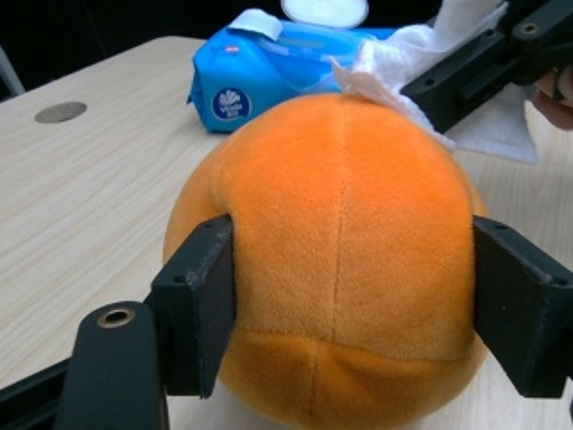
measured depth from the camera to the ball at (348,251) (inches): 3.2
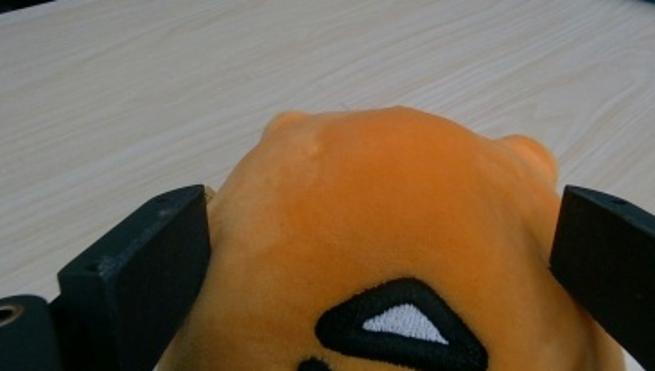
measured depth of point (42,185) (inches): 8.9
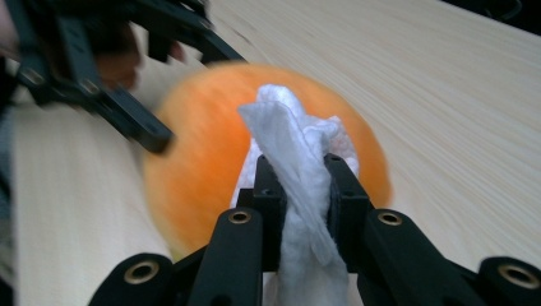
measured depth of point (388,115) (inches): 10.4
